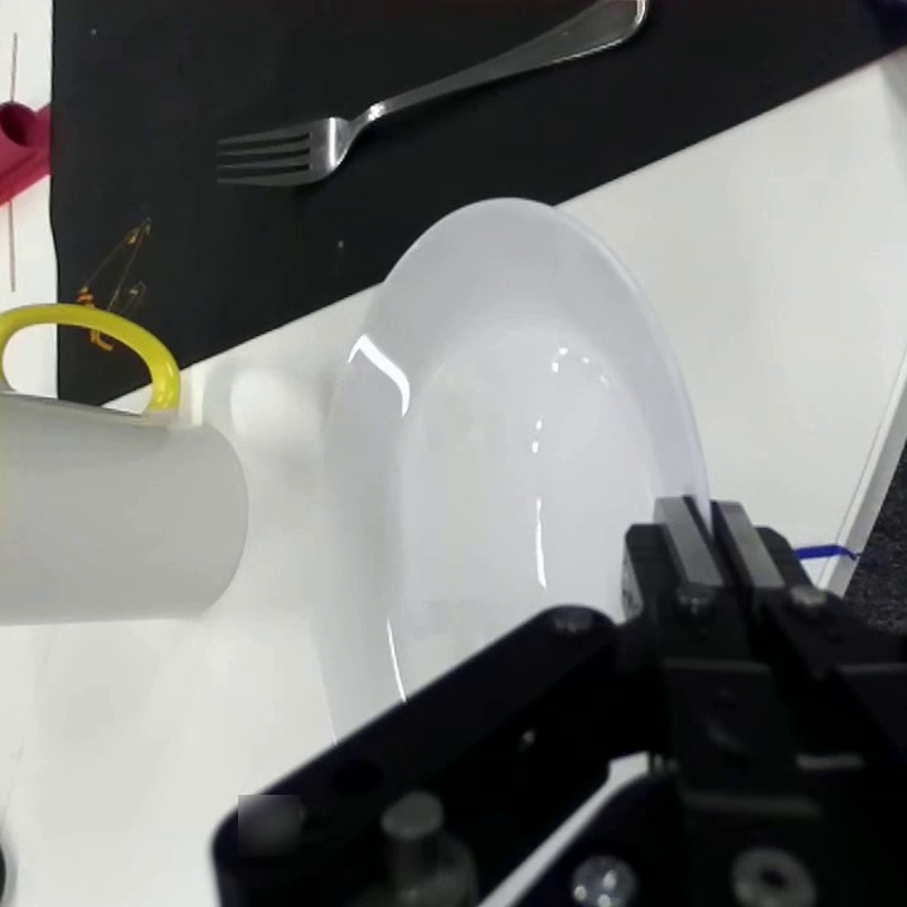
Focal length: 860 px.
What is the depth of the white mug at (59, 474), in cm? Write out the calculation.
Actual size: about 11.6 cm
Edges: (53, 305), (66, 622)
Size in pixels = sqrt((66 - 53)^2 + (622 - 305)^2) = 317 px
Depth = focal length * actual size / size in pixels = 860 * 11.6 / 317 = 31.5 cm
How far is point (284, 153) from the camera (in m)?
0.346
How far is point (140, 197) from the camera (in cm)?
40.8
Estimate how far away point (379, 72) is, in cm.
32.9
